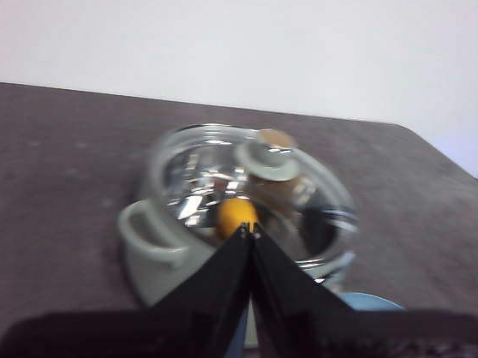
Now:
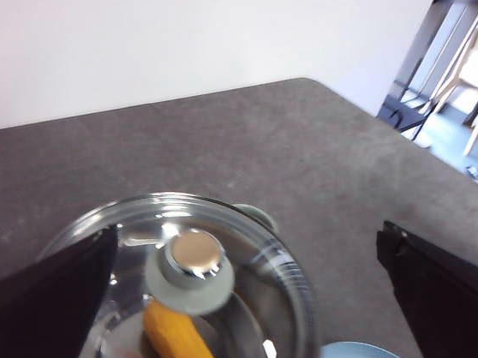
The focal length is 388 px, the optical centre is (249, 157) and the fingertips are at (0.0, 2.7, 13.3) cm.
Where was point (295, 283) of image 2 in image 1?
[346, 220]
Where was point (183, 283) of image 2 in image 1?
[263, 155]
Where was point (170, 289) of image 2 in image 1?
[252, 161]
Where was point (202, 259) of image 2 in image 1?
[280, 143]
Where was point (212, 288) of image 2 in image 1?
[279, 169]
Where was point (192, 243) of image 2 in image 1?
[275, 135]
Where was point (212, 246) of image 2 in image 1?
[288, 141]
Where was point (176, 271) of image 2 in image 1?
[260, 147]
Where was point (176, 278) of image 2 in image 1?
[259, 152]
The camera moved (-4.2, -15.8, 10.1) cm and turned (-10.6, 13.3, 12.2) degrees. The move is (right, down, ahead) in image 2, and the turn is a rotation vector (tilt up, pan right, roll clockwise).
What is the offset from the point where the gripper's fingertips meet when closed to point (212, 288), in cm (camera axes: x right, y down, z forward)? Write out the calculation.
Match in image 1: (279, 169)
Lens distortion: small
Without the rotation = (279, 169) rotated by (10.6, -13.3, -12.2) degrees = (183, 100)
Parallax in y = 100 − 288 = -188 px
Pixels from centre = 100 − 157 = -57 px
Depth = (focal length × move down − pixels from centre × move ahead) ÷ parallax = (388 × (-15.8) − (-57) × 10.1) ÷ (-188) = (-6130.4 − (-575.7)) ÷ (-188) = -5554.7 ÷ (-188) = 29.5 cm
Right of the camera = (x − centre x) × depth ÷ focal length = (212 − 249) × 29.5 ÷ 388 = -2.8 cm
Down from the camera = (y − centre y) × depth ÷ focal length = (288 − 157) × 29.5 ÷ 388 = 10.0 cm
Offset = (right, down, depth) − fingertips = (-2.8, 10.0, 29.5) − (0.0, 2.7, 13.3) = (-2.8, 7.3, 16.2) cm
Is that point where the fingertips would close? no
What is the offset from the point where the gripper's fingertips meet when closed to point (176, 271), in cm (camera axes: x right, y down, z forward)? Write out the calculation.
Match in image 1: (260, 147)
Lens distortion: small
Without the rotation = (260, 147) rotated by (10.6, -13.3, -12.2) degrees = (158, 81)
Parallax in y = 81 − 271 = -190 px
Pixels from centre = 81 − 157 = -76 px
Depth = (focal length × move down − pixels from centre × move ahead) ÷ parallax = (388 × (-15.8) − (-76) × 10.1) ÷ (-190) = (-6130.4 − (-767.6)) ÷ (-190) = -5362.8 ÷ (-190) = 28.2 cm
Right of the camera = (x − centre x) × depth ÷ focal length = (176 − 249) × 28.2 ÷ 388 = -5.3 cm
Down from the camera = (y − centre y) × depth ÷ focal length = (271 − 157) × 28.2 ÷ 388 = 8.3 cm
Offset = (right, down, depth) − fingertips = (-5.3, 8.3, 28.2) − (0.0, 2.7, 13.3) = (-5.3, 5.6, 14.9) cm
Is that point where the fingertips would close? no
